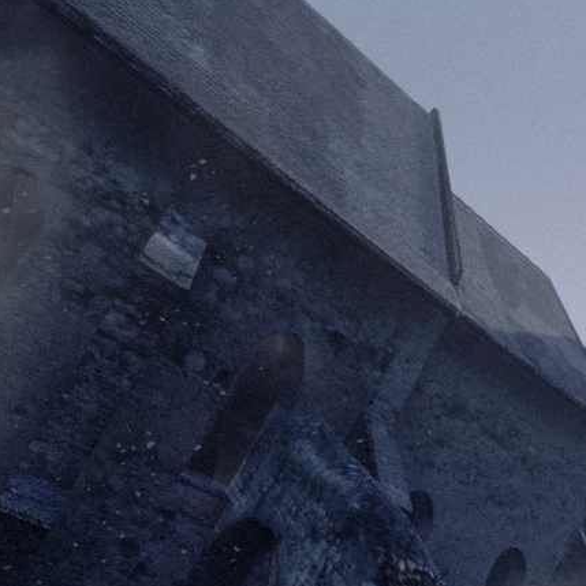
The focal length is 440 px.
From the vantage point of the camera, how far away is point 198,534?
20.1 ft

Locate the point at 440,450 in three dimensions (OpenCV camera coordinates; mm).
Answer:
(2773, 3009, 8373)

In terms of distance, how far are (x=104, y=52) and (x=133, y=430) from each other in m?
5.02

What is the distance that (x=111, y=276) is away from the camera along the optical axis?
5.75 metres

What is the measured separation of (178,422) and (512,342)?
6853 mm

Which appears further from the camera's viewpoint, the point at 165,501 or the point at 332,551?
the point at 165,501

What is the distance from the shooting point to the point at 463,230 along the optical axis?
461 inches

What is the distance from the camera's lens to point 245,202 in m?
6.54

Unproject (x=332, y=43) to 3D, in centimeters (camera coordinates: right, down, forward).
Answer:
(91, -606, 1125)

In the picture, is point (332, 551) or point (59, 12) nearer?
point (332, 551)

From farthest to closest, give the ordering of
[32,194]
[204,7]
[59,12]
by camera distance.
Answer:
1. [204,7]
2. [32,194]
3. [59,12]

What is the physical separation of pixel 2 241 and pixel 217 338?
3.16m

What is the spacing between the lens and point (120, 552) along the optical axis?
18.7 ft

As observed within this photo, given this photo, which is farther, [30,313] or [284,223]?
[284,223]

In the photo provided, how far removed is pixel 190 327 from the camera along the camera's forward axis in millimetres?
6167

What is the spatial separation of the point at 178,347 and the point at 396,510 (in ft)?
11.6

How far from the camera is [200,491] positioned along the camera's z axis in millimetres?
6163

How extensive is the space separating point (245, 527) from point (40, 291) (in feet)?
13.8

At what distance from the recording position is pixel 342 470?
486 centimetres

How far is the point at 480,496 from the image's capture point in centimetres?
875

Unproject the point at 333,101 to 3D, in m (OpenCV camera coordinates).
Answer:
(0.80, -3.88, 9.35)

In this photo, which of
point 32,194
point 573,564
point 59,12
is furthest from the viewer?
point 573,564

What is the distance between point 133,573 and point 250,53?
868 cm
